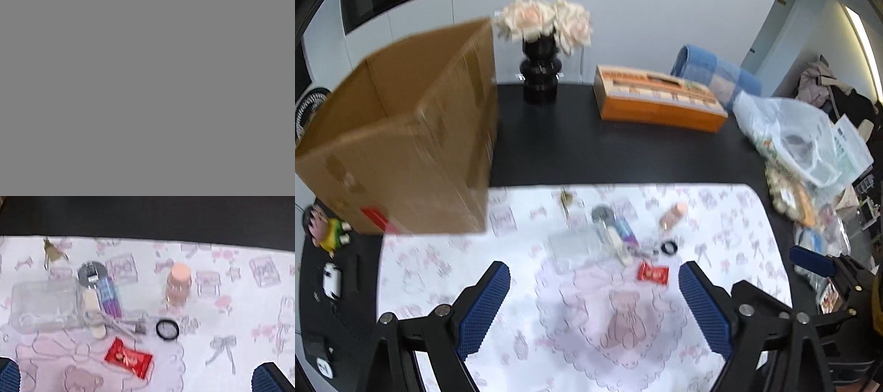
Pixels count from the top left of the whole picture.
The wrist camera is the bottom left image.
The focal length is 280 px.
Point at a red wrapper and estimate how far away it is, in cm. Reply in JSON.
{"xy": [128, 357], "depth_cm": 28.9}
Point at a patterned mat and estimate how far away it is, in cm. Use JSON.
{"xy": [293, 322], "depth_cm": 30.3}
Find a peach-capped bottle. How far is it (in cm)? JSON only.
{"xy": [178, 282], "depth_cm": 28.2}
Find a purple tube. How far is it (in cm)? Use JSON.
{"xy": [110, 300], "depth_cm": 31.6}
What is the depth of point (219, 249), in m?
0.358
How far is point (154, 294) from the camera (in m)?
0.335
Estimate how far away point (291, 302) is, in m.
0.316
